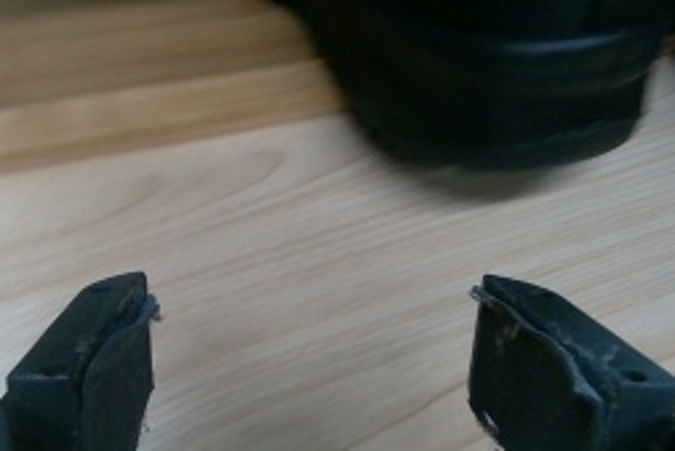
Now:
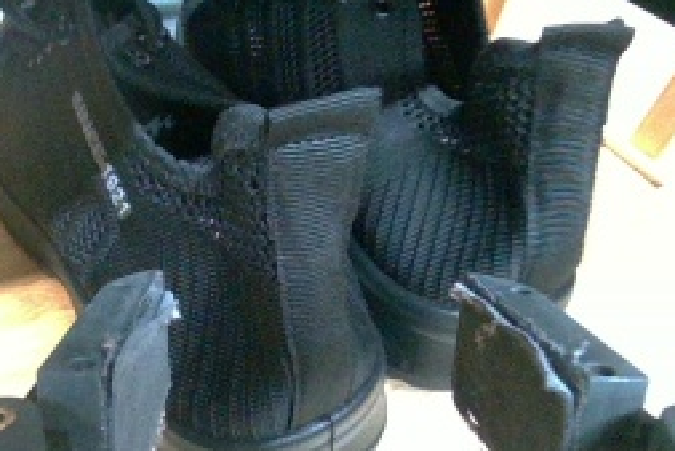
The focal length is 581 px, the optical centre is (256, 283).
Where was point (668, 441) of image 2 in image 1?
on the gripper
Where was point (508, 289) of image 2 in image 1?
on the gripper
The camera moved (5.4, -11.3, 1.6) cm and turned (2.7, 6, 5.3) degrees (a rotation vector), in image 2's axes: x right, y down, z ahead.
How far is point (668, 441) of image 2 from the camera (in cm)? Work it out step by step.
Same point in image 1: it moves with the camera, so can't triangulate
Estimated depth ≈ 6.3 cm
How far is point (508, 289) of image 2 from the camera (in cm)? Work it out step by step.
Same point in image 1: it moves with the camera, so can't triangulate
Estimated depth ≈ 9.3 cm
